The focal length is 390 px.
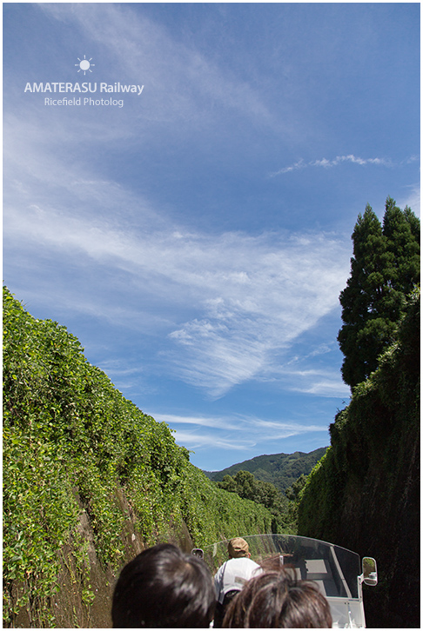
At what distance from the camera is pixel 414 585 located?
6.24 m

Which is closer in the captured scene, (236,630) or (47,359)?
(236,630)

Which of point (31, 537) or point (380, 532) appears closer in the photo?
point (31, 537)

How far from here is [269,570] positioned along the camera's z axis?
5.05 ft

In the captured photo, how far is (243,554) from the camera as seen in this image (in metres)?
2.78

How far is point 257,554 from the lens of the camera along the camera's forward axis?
3512mm

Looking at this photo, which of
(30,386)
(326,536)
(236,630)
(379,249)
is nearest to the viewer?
(236,630)

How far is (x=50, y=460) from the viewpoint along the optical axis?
4.12 m

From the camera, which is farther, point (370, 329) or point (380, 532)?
point (370, 329)

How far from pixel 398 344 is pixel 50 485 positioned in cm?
691

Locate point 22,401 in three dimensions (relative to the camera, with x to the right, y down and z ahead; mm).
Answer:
(-1986, 899, 4090)

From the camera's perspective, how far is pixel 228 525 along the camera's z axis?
22.0m

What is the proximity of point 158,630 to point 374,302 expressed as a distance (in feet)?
57.8

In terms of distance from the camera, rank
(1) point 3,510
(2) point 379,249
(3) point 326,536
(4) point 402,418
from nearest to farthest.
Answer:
(1) point 3,510 → (4) point 402,418 → (3) point 326,536 → (2) point 379,249

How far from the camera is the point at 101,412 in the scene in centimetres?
613

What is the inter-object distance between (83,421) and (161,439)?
4.74 meters

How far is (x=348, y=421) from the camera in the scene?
11.8 metres

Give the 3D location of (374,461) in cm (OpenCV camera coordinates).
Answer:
(429, 385, 1024)

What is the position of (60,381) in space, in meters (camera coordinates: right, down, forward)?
(-1.94, 0.84, 5.00)

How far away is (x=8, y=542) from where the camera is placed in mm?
3131

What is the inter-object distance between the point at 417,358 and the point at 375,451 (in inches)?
153

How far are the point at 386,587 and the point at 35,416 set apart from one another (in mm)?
7093

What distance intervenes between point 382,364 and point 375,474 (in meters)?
3.26
